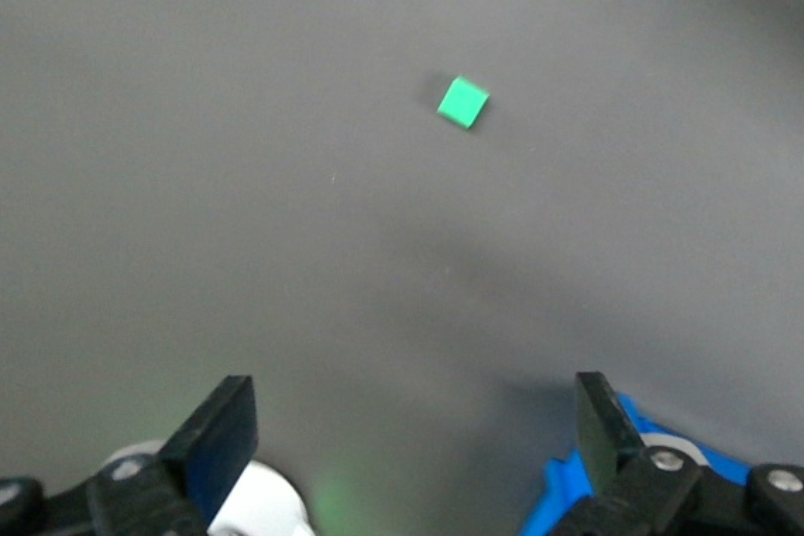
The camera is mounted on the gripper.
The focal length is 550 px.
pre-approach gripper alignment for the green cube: Right: 0.8 in, up: 5.0 in
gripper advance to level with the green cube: 15.9 in
